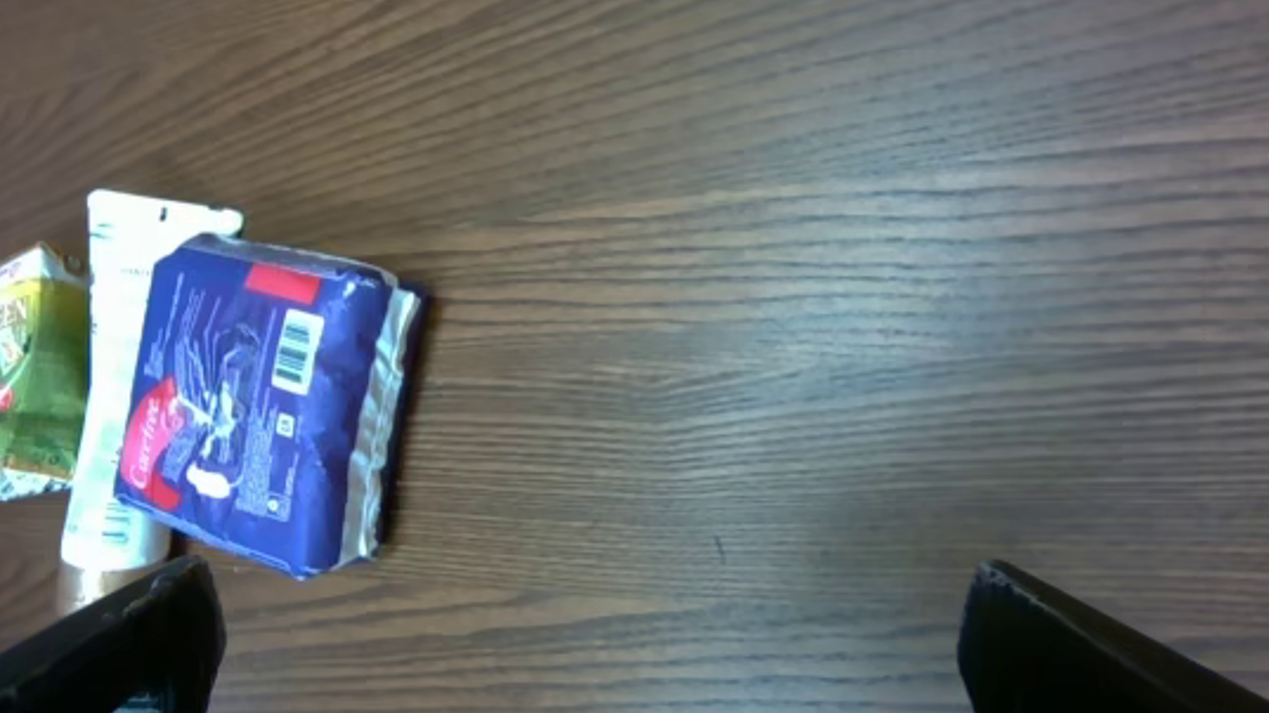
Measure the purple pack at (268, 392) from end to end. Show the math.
True size ≈ 13.0 cm
Edges: (238, 553), (296, 251)
Size in the image = sqrt((296 - 238)^2 + (553 - 251)^2) = 308 px
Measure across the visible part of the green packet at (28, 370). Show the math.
True size ≈ 13.4 cm
Edges: (7, 500), (49, 248)
Size in the image = sqrt((49 - 7)^2 + (500 - 248)^2) = 255 px
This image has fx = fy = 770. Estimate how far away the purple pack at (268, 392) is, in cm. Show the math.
Distance = focal length * true size / size in the image = 770 * 13.0 / 308 = 32.5 cm
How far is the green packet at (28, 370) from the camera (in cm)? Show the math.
Distance = focal length * true size / size in the image = 770 * 13.4 / 255 = 40.5 cm
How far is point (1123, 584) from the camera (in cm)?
25.2
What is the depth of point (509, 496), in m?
0.34
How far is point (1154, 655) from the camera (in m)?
0.07
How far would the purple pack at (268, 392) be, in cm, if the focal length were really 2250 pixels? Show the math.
Distance = focal length * true size / size in the image = 2250 * 13.0 / 308 = 95.0 cm
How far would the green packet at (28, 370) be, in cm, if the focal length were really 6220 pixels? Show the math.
Distance = focal length * true size / size in the image = 6220 * 13.4 / 255 = 326.9 cm
